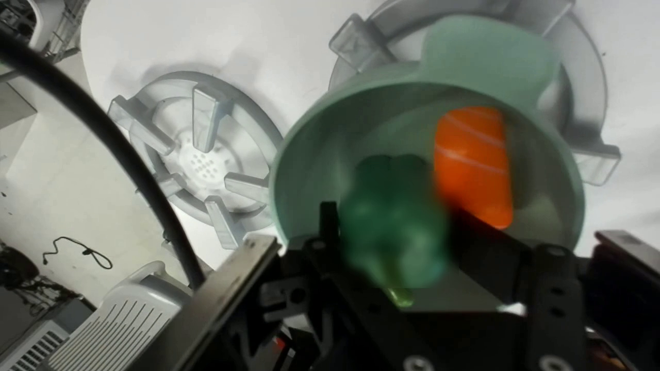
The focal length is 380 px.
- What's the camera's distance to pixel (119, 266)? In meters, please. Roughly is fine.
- The depth is 2.44 meters.
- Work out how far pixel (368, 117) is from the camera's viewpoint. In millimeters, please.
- The depth is 172 millimeters.
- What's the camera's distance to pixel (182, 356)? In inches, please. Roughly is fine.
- I'd estimate 3 inches.
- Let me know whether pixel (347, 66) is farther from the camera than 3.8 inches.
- yep
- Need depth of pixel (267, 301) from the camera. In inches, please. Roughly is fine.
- 4 inches or so.
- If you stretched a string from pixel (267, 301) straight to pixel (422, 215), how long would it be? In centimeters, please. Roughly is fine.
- They're about 7 centimeters apart.
